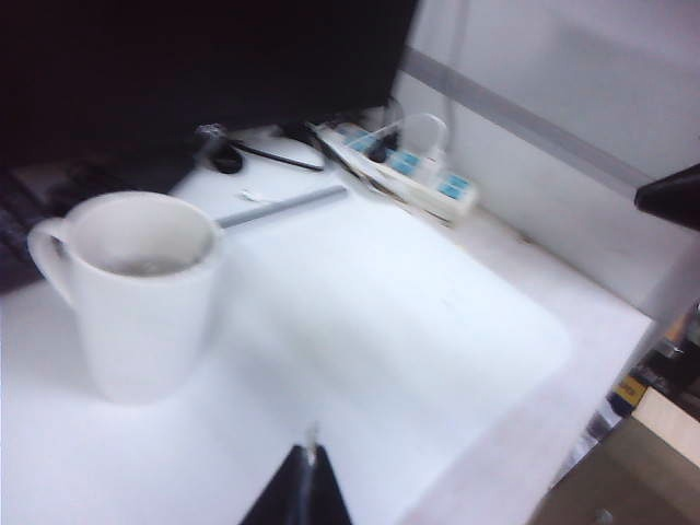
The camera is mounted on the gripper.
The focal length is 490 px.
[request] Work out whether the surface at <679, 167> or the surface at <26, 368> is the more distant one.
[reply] surface at <679, 167>
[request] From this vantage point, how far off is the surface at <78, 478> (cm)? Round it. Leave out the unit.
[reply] 29
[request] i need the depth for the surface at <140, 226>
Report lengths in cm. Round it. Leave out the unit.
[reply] 32
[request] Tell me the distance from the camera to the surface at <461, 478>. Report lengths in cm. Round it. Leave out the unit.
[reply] 42
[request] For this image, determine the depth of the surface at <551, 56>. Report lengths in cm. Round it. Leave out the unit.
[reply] 68
